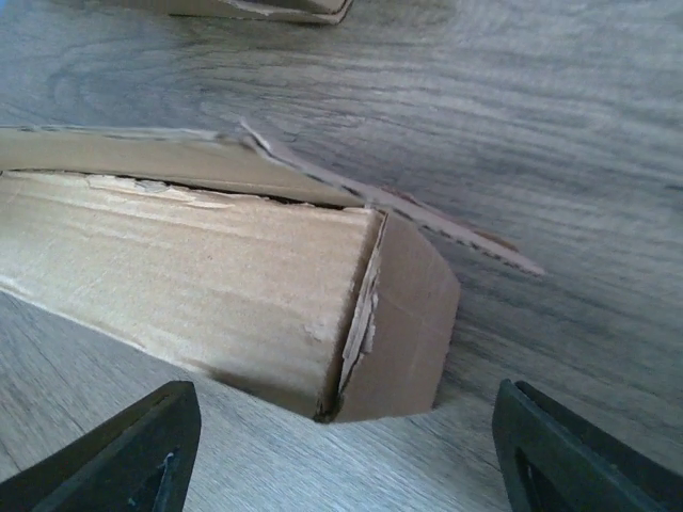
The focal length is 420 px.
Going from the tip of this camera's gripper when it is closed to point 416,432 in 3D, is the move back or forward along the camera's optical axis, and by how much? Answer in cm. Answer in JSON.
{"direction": "forward", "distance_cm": 6.7}

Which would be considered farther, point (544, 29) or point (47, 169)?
point (544, 29)

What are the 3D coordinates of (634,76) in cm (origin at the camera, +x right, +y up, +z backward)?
(12.6, 7.7, -17.6)

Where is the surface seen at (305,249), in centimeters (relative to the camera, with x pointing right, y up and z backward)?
(-0.8, 0.2, -9.6)

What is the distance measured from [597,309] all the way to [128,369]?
9.07 inches

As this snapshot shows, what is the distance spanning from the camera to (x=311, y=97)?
24.6 cm

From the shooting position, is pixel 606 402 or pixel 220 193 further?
pixel 606 402

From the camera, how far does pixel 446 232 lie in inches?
7.14

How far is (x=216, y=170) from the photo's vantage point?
4.28 inches

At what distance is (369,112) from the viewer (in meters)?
0.225

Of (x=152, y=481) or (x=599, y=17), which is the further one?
(x=599, y=17)

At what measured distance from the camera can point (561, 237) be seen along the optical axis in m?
0.165

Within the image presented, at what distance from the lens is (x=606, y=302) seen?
152mm

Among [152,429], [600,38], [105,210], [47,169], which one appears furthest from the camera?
[600,38]

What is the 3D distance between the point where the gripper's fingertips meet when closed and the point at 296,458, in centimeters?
9.9

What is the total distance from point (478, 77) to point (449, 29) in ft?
0.129

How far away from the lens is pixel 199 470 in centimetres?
19.2

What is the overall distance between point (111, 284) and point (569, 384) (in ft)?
0.510

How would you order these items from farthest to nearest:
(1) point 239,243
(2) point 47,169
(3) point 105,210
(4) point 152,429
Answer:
(2) point 47,169, (3) point 105,210, (1) point 239,243, (4) point 152,429

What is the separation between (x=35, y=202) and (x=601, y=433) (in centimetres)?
18.4

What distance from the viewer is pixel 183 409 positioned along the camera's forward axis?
0.285 ft

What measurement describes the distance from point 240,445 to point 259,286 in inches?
4.86

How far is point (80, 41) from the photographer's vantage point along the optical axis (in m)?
0.391

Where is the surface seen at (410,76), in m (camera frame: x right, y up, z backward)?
(0.038, 0.097, -0.223)

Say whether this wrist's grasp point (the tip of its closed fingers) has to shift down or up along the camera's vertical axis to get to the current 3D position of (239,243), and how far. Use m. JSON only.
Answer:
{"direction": "up", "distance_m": 0.037}

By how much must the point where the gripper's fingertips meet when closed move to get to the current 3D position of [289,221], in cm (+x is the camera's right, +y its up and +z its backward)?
(-1.4, 4.3, -0.5)

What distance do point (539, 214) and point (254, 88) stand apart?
0.192 meters
